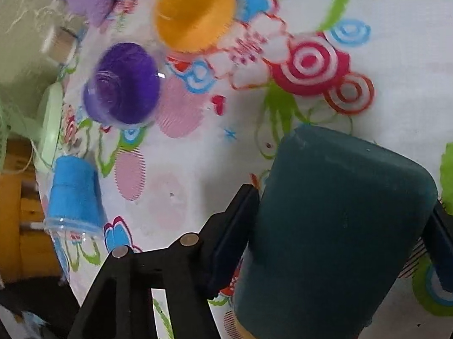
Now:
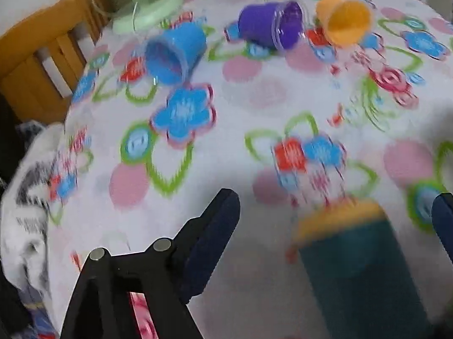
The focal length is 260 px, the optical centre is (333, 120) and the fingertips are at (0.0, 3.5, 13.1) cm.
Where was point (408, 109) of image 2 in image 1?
[362, 116]
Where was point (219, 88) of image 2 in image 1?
[128, 216]
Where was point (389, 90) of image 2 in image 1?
[315, 92]
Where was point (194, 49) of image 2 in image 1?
[81, 175]
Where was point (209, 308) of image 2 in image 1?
out of view
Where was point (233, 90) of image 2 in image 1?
[140, 212]
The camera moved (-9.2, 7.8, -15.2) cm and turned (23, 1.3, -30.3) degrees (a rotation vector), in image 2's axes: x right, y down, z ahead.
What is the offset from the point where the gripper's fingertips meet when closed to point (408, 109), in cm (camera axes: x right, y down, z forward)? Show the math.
Match in image 1: (362, 116)
Lens distortion: small
With the camera's turn undone = (362, 116) rotated by (-23, -1.3, 30.3) degrees = (328, 236)
Shift in y = 236 − 109 = 127 px
Pixels from centre = 236 − 120 = 116 px
Depth = (focal length × move down − pixels from centre × move ahead) ÷ shift = (260 × 7.8 − 116 × (-15.2)) ÷ 127 = (2028 − (-1763.2)) ÷ 127 = 3791.2 ÷ 127 = 29.9 cm
Right of the camera ≈ 8.8 cm
Down from the camera ≈ -1.3 cm
Offset = (right, down, depth) − fingertips = (8.8, -1.3, 29.9) − (0.0, 3.5, 13.1) = (8.8, -4.8, 16.8) cm
Is that point where the fingertips would close? no
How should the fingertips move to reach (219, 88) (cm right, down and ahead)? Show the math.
Match in image 1: (128, 216)
Lens distortion: too large to triangulate
Estimated depth ≈ 29.4 cm
Right of the camera ≈ -14.0 cm
Down from the camera ≈ -3.9 cm
Offset = (right, down, depth) − fingertips = (-14.0, -3.9, 29.4) − (0.0, 3.5, 13.1) = (-14.0, -7.4, 16.3) cm
Is that point where the fingertips would close? no
